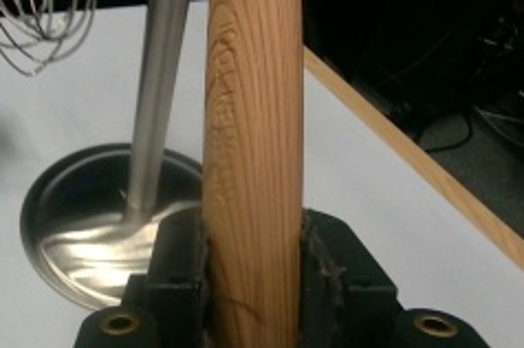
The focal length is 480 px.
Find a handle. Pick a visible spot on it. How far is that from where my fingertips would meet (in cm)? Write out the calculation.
Where the fingertips would meet: pixel (239, 256), depth ~ 11.2 cm
Handle: pixel (254, 164), depth ~ 9.5 cm
Forward = object depth - fingertip depth = 9.5 - 11.2 = -1.7 cm
Right of the fingertips ~ 0.1 cm
Down from the fingertips ~ -1.9 cm
Distance = sqrt(forward**2 + right**2 + down**2) = sqrt((-1.7)**2 + 0.1**2 + (-1.9)**2) = 2.6 cm
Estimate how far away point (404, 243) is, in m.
0.356
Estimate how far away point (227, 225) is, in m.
0.095
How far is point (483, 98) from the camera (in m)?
1.785
